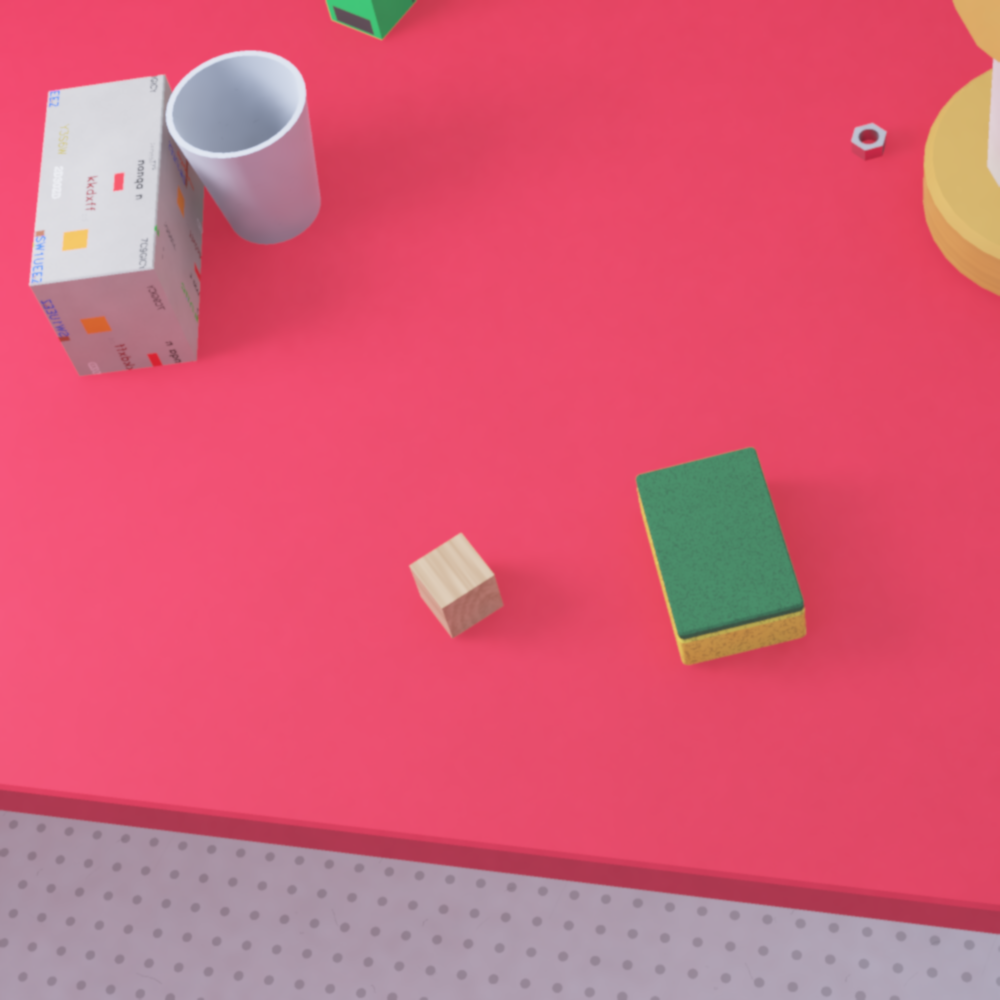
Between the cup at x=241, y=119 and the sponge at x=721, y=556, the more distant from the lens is the cup.
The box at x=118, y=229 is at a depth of 102 centimeters.
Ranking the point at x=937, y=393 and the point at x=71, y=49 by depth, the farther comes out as the point at x=71, y=49.
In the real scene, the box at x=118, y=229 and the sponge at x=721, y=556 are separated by 34 centimeters, point to point.
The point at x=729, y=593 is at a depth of 91 centimeters.
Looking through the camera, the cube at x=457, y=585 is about 94 centimeters away.
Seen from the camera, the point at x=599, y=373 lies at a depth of 102 centimeters.
